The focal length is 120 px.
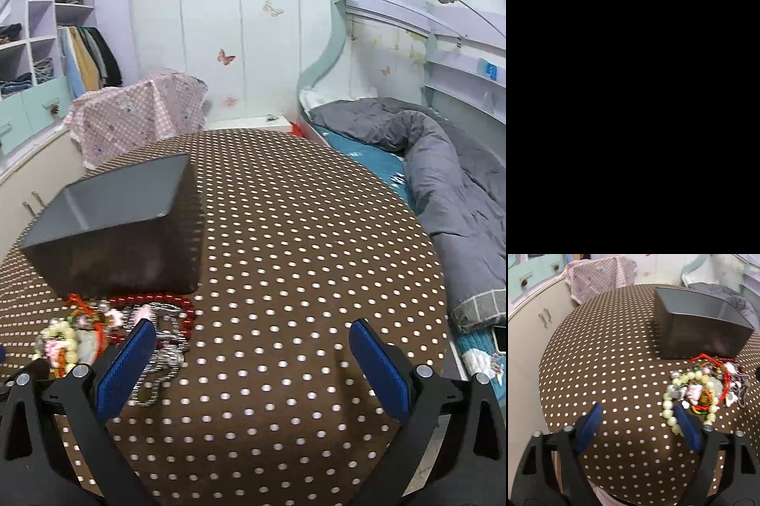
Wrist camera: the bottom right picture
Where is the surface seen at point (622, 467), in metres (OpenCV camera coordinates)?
(-0.012, 0.084, 0.091)

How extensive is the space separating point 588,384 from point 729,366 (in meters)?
0.19

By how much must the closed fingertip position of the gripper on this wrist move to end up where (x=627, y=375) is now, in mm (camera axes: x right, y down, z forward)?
(-12, -34, 10)

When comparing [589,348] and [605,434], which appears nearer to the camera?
[605,434]

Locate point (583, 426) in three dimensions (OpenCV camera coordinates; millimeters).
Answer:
(-37, 34, 78)

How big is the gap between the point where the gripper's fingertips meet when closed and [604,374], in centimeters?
5.5

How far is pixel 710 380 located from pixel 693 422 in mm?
75

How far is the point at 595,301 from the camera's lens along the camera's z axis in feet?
0.86

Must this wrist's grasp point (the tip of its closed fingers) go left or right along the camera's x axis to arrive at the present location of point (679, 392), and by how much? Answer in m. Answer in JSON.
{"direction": "right", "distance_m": 0.040}

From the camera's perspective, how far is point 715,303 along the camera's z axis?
148 millimetres

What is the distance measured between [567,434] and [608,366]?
101mm

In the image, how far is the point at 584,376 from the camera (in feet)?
0.47

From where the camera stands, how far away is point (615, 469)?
0.09 m

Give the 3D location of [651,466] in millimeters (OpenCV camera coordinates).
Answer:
(16, 82, 91)

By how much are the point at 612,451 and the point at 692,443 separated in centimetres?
7.3

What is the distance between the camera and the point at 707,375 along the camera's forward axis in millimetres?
127

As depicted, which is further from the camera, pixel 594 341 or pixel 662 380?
pixel 594 341

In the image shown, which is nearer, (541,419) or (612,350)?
(612,350)

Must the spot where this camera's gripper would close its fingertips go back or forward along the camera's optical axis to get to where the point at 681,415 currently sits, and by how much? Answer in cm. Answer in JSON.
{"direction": "back", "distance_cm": 3.8}

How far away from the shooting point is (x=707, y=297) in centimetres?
14.2

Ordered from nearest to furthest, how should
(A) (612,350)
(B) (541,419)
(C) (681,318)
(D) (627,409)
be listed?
(C) (681,318) < (D) (627,409) < (A) (612,350) < (B) (541,419)

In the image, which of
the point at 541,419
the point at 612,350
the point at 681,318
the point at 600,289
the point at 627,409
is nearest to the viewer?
the point at 681,318

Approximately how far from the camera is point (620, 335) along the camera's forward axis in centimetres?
18.0

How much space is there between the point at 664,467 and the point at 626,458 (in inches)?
1.47

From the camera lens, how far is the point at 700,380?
11.8 cm

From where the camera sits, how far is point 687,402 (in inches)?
4.49

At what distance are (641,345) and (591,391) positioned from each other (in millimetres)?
92
